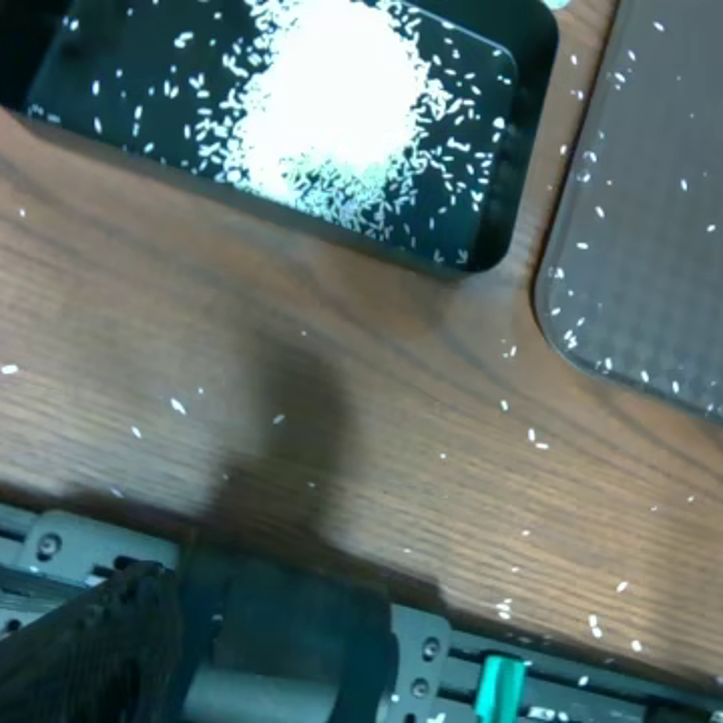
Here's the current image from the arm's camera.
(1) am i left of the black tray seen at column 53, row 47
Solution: No.
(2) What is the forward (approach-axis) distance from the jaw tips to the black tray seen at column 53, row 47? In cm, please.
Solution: 30.3 cm ahead.
